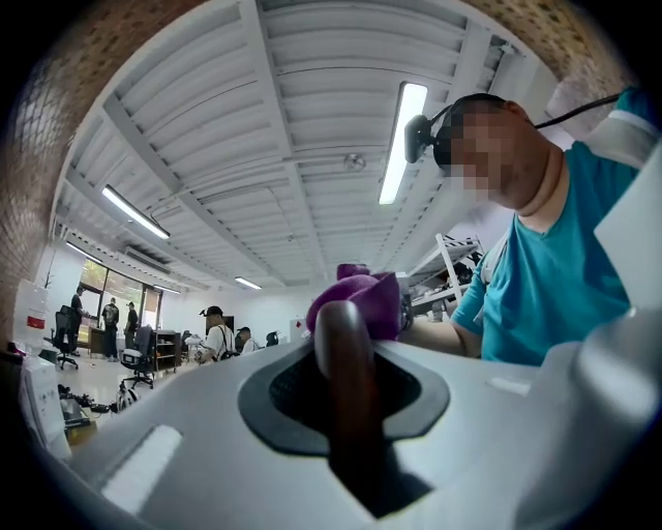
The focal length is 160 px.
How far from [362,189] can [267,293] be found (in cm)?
411.9

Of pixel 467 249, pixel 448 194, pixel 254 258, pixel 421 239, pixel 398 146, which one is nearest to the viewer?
pixel 398 146

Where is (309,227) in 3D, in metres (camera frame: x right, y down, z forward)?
(-0.380, -0.530, 2.372)

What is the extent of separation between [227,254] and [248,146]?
2.643 metres

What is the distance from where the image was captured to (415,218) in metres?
2.644

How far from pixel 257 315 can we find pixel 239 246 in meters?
2.492

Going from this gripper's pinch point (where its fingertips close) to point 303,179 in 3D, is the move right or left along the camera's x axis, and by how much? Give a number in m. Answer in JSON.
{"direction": "left", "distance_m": 0.380}

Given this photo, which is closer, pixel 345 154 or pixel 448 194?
pixel 345 154

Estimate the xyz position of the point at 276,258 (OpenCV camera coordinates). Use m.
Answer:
(-1.368, -0.069, 3.568)

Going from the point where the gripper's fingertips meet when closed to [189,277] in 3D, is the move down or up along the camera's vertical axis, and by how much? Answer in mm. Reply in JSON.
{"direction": "down", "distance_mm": 469}

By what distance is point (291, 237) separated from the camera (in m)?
2.872

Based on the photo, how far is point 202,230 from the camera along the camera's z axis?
2.244m

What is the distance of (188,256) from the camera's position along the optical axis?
2.936 m

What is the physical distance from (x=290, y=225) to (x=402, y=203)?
1880mm

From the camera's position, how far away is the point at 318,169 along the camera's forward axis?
163.4 cm

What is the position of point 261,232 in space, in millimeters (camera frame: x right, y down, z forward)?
(-1305, -515, 2605)

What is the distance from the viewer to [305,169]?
5.293 feet

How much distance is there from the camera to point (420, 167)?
5.381 ft

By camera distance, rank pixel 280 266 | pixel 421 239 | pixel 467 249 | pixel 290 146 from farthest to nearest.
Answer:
1. pixel 280 266
2. pixel 421 239
3. pixel 467 249
4. pixel 290 146

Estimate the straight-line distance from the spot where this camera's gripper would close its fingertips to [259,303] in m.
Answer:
5.079

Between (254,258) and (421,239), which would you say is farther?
(254,258)

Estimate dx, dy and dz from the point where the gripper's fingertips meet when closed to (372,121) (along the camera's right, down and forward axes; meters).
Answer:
(0.357, -1.375, 1.045)

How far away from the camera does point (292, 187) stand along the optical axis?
62.80 inches

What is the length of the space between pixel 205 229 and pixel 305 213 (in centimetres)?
188.4

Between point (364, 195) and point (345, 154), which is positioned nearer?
point (345, 154)

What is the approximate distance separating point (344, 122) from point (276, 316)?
15.277ft

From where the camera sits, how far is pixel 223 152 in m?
1.213
